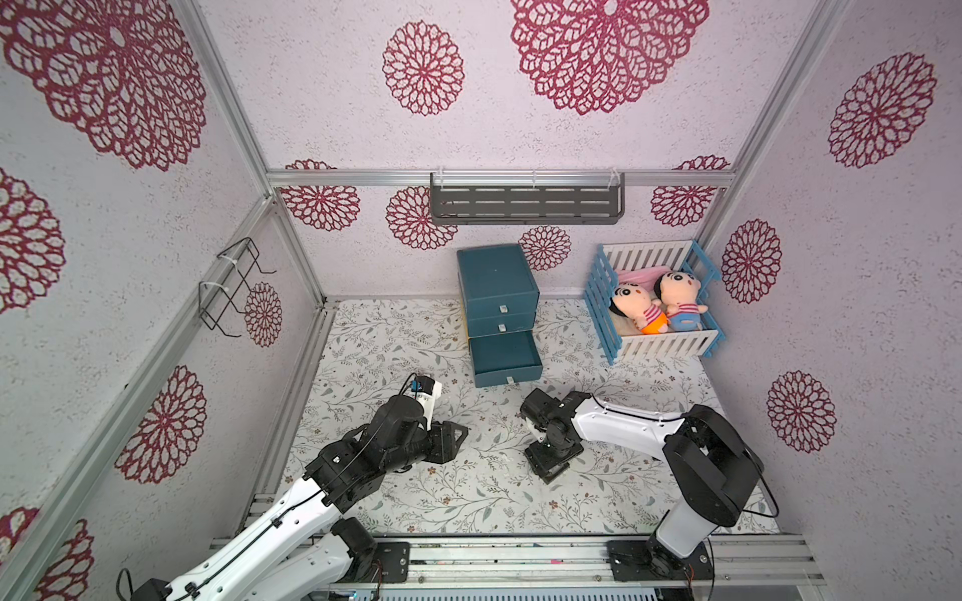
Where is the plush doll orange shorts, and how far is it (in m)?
(649, 314), 1.042 m
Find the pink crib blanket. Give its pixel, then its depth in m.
(648, 276), 1.148 m
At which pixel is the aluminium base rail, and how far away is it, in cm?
(770, 560), 77.3 cm
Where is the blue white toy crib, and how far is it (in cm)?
(648, 299), 104.9 cm
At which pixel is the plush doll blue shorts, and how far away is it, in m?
(677, 291), 1.042 m
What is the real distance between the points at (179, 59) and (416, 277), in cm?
71.6
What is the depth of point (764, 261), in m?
0.90
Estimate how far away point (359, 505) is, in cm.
83.3
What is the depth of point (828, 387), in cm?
73.0
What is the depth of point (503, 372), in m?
1.00
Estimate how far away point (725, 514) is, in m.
0.46
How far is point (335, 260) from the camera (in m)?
1.17
